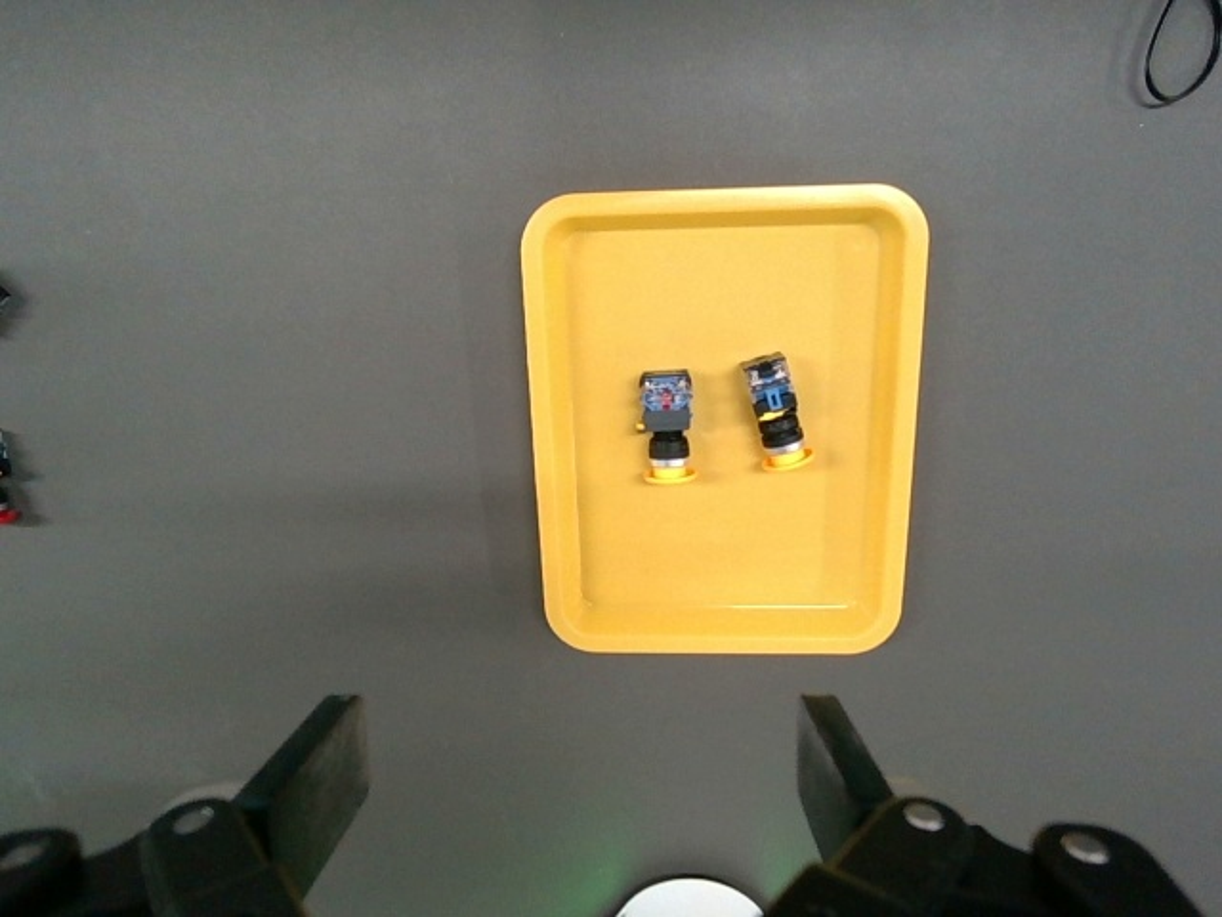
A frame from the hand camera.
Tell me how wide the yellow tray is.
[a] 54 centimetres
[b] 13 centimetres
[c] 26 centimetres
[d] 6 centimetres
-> [c] 26 centimetres
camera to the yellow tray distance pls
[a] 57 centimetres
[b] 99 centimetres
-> [a] 57 centimetres
